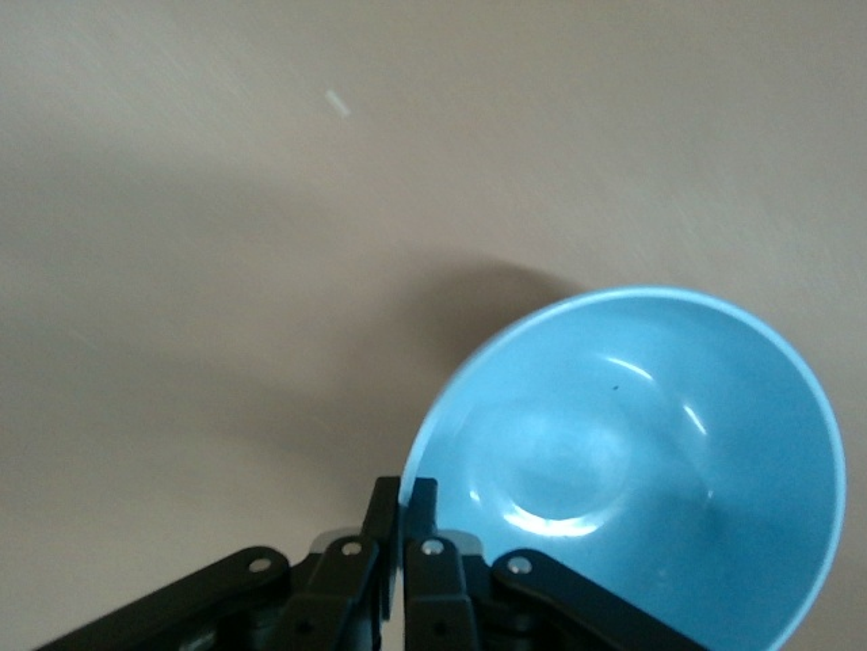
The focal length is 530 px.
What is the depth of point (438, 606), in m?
0.093
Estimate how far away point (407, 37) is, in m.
0.190
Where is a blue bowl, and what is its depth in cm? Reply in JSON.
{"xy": [640, 434], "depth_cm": 18.8}
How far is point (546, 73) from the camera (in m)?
0.194
